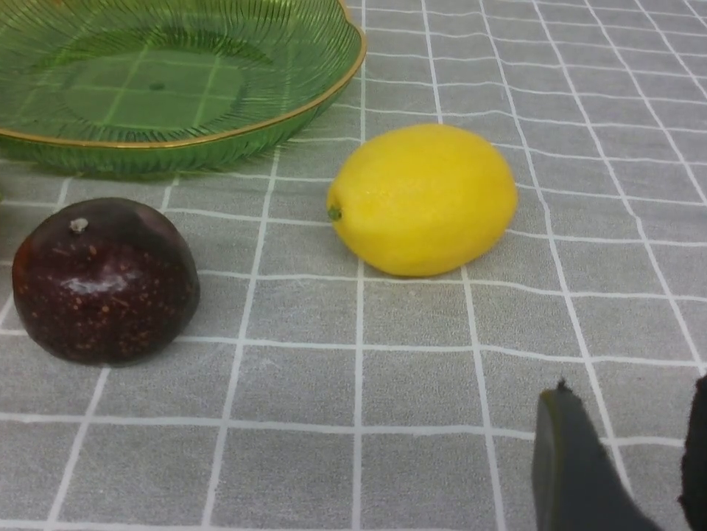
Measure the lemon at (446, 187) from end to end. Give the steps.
Actual span ≈ 8.1 cm
Opposite edges: (342, 240), (504, 158)
Span in pixels = √((504 − 342)² + (240 − 158)²) = 182 px
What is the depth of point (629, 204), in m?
0.37
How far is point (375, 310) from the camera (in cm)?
29.7
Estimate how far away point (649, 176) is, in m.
0.40
